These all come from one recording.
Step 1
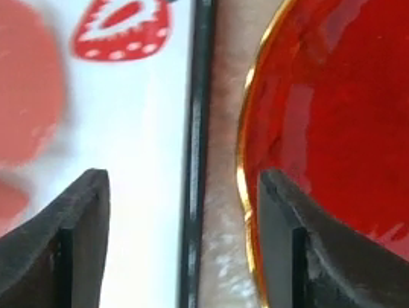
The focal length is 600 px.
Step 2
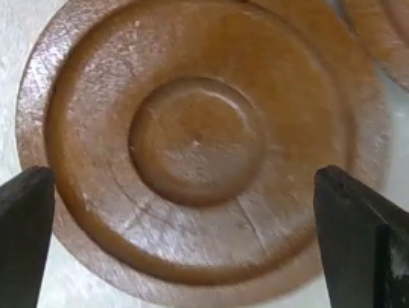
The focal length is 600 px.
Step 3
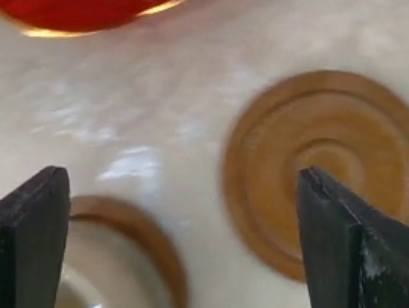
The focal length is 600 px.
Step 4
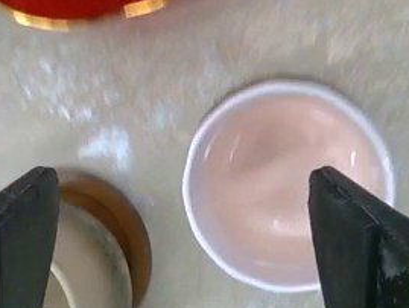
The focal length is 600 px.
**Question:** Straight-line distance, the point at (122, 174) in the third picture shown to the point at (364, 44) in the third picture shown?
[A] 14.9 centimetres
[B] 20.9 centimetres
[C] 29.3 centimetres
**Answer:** [A] 14.9 centimetres

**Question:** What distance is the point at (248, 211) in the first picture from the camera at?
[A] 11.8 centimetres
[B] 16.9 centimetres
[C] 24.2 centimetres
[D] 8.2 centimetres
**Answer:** [C] 24.2 centimetres

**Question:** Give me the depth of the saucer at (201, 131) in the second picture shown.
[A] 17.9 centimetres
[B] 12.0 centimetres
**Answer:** [A] 17.9 centimetres

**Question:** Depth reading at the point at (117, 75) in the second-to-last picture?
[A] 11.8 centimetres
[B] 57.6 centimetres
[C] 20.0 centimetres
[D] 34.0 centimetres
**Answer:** [D] 34.0 centimetres

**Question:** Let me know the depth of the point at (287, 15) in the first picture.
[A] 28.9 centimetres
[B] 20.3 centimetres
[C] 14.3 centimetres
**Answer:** [B] 20.3 centimetres

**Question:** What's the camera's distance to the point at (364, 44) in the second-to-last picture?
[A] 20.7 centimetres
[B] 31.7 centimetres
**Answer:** [B] 31.7 centimetres

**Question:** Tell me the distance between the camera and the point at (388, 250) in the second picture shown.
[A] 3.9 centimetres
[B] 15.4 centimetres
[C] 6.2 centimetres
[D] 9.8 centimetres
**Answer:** [D] 9.8 centimetres

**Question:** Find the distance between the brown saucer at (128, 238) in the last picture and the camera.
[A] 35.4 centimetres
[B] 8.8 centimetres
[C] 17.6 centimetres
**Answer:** [A] 35.4 centimetres

